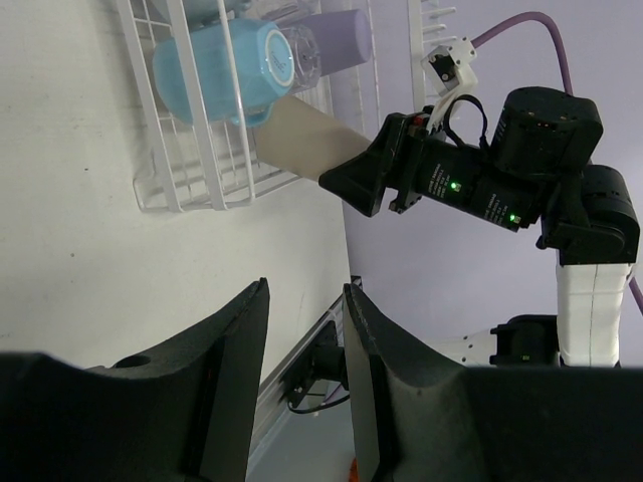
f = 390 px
The camera's distance to the lavender tumbler at (337,41) is greater than its distance to the spot at pixel (580,103) by 170 millimeters.
From the light blue mug at (216,70) to the cup at (302,141) it is 129 millimeters.
Of the two, the light blue mug at (216,70) and the cup at (302,141), the one nearest the camera is the light blue mug.
The distance between the lens and the spot at pixel (60,37) is 322 millimeters.
The spot at pixel (339,188) appears at a camera distance of 416 millimeters.
Of the spot at pixel (207,211) and the spot at pixel (248,257), the one farther from the camera is the spot at pixel (248,257).
